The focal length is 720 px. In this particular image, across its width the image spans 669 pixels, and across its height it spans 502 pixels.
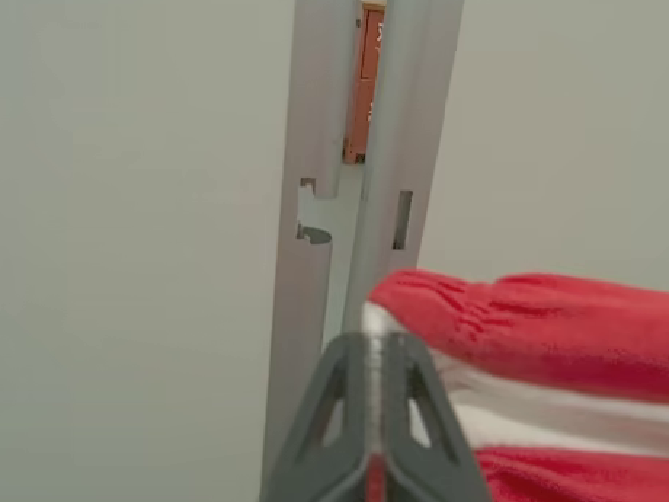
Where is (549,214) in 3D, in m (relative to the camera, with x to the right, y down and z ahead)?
(0.122, -0.021, 0.405)

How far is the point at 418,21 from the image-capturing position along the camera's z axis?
0.36m

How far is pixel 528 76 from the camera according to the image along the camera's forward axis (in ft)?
1.24

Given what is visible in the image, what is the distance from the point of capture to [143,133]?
355mm

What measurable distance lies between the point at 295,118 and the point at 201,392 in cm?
16.4

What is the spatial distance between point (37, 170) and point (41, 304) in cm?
7.0

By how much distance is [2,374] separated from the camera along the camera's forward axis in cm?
37.9

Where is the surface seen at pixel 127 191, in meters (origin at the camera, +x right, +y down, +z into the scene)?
(-0.103, -0.030, 0.362)

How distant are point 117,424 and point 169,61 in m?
0.20

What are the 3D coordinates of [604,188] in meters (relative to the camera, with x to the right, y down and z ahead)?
(0.154, -0.036, 0.407)

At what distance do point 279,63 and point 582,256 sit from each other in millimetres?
207

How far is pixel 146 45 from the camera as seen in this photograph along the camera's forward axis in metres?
0.34

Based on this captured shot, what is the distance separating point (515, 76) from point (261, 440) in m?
0.25

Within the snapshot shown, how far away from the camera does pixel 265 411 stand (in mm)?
420

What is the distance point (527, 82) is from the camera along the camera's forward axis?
37.8cm

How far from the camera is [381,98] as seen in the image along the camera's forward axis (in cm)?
37.4

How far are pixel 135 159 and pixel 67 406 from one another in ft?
0.48

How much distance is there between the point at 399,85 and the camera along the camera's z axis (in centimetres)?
37.2
